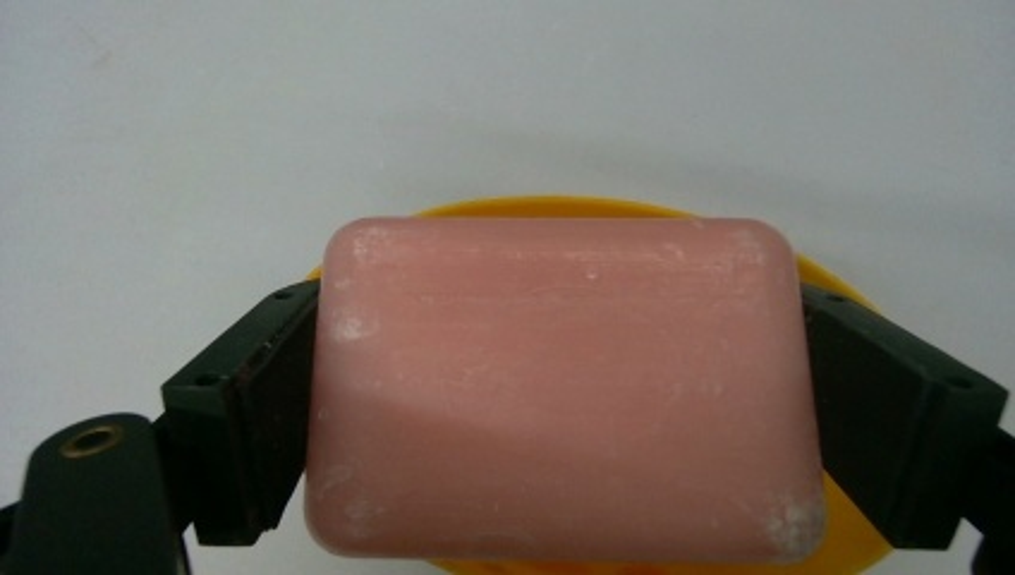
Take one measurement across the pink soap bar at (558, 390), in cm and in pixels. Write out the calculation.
Actual size ≈ 7.3 cm
Edge pixels: (314, 390), (810, 390)
Size in the image = 810 - 314 = 496 px
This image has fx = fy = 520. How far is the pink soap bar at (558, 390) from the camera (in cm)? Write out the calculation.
Depth = focal length * actual size / size in the image = 520 * 7.3 / 496 = 7.7 cm
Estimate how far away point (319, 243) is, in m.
0.182
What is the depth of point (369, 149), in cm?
19.2
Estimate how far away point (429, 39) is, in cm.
20.5
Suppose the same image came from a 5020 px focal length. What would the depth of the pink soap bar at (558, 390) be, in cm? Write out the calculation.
Depth = focal length * actual size / size in the image = 5020 * 7.3 / 496 = 73.9 cm
